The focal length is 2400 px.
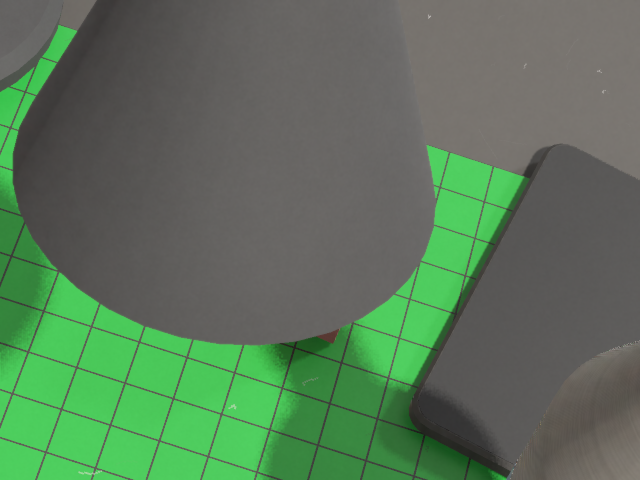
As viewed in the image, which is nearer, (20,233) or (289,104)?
(289,104)

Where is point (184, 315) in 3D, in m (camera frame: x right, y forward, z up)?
(-0.030, 0.524, -0.016)

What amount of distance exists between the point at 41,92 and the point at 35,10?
0.342 m

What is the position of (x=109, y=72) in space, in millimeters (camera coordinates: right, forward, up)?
(-45, 512, 36)

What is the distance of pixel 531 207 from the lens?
2.934 ft

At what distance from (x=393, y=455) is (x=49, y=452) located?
119 mm

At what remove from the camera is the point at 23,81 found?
889mm

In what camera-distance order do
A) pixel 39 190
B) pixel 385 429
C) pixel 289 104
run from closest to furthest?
pixel 289 104
pixel 39 190
pixel 385 429

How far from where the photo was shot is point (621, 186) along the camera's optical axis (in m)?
0.908

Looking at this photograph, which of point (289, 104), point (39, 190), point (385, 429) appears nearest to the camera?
point (289, 104)

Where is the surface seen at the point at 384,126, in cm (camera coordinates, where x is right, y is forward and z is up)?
(1.4, 51.9, 2.4)

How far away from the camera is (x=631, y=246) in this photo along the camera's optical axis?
89.4 centimetres

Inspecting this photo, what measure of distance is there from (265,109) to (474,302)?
0.377 meters

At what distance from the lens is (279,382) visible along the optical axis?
0.841m

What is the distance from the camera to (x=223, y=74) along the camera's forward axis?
495 millimetres

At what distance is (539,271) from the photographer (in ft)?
2.884

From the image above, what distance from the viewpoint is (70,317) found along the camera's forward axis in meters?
0.838

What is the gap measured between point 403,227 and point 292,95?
55mm

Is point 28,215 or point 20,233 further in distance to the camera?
point 20,233

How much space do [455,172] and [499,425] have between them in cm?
11.3

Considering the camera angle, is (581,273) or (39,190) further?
(581,273)

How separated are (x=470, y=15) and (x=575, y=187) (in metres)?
0.092

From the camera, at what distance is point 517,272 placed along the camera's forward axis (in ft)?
2.877
